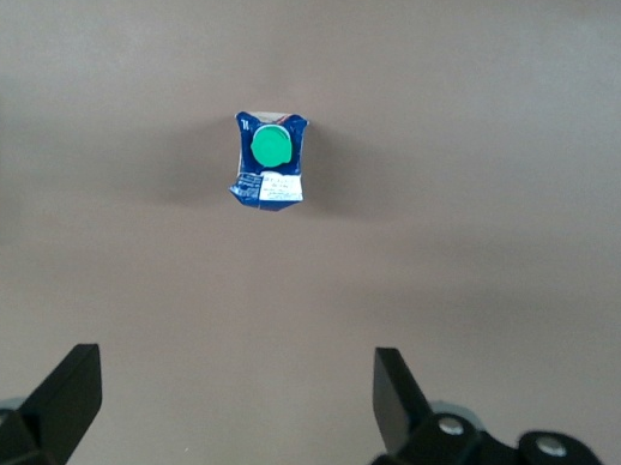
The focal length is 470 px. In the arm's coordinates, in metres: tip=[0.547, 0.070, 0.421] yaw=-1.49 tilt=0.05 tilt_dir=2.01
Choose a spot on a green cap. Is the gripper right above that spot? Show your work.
Green cap: at (271, 145)
Where the gripper would land: (277, 192)
Offset right in the image ≈ 0.001 m
Offset up in the image ≈ 0.067 m
Image right, in the arm's axes = (cos(yaw), sin(yaw)) = (cos(-1.49), sin(-1.49)) = (0.081, -0.997)
Image up, in the arm's axes = (-sin(yaw), cos(yaw)) = (0.997, 0.081)
Move = offset right × image right + offset up × image up = 0.001 × (0.081, -0.997) + 0.067 × (0.997, 0.081) = (0.067, 0.004) m
Target = tip + move = (0.547, 0.070) + (0.067, 0.004) = (0.614, 0.074) m
Distance to move = √(0.067² + 0.004²) = 0.067 m
Lined up (within 0.02 m)? 0.067 ≥ 0.02, so no
